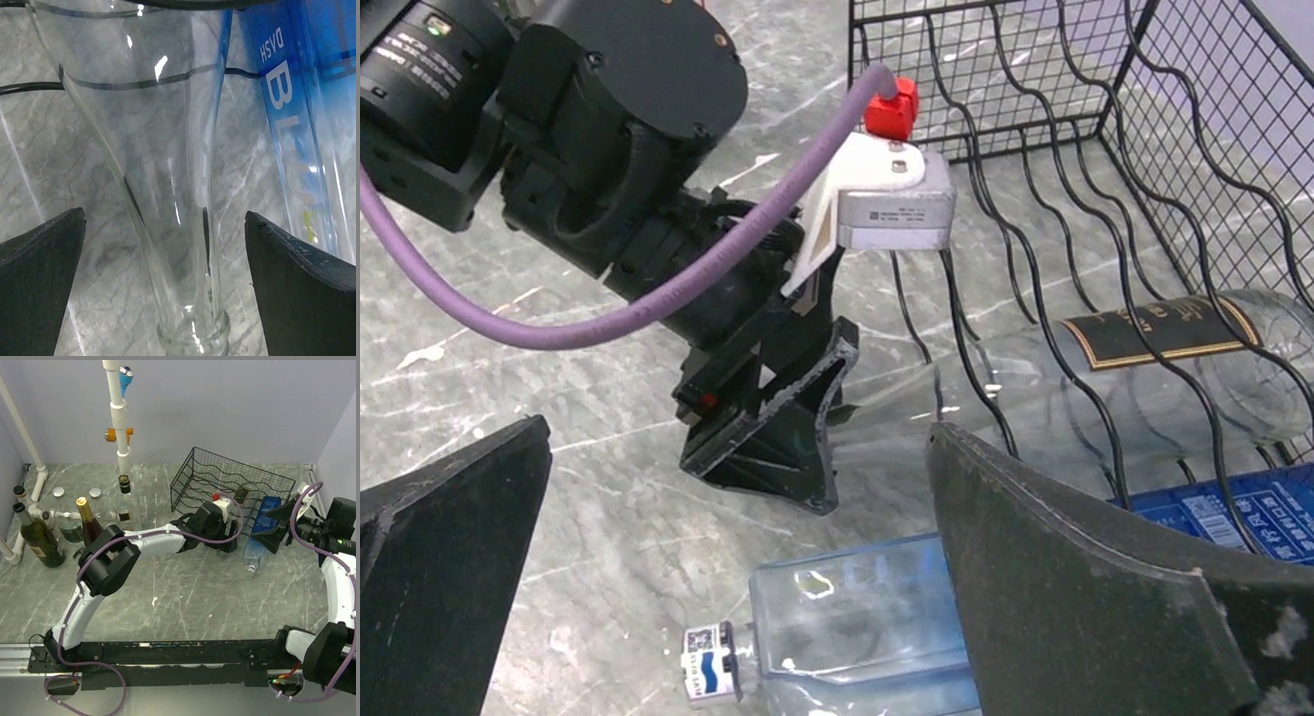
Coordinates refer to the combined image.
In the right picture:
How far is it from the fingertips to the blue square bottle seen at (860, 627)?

16 cm.

